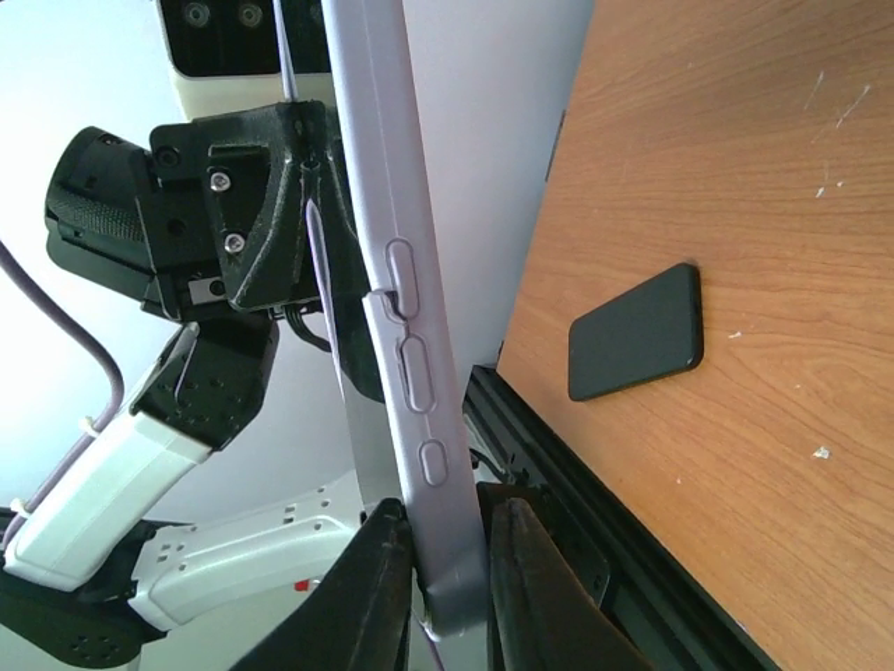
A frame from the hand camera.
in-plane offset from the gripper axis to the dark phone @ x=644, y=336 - right by 5.2 inches, down by 4.1 inches
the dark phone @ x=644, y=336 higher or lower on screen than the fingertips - higher
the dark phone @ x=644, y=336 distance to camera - 14.8 inches
